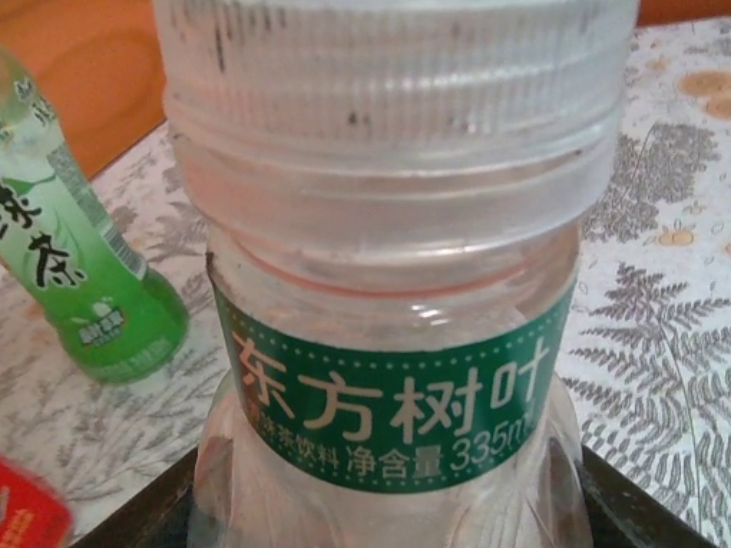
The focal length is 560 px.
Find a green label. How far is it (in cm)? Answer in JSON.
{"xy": [370, 421], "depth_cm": 6.4}
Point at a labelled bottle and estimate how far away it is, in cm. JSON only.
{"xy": [393, 102], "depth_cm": 5.2}
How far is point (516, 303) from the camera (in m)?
0.06
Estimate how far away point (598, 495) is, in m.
0.07
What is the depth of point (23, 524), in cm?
22.0
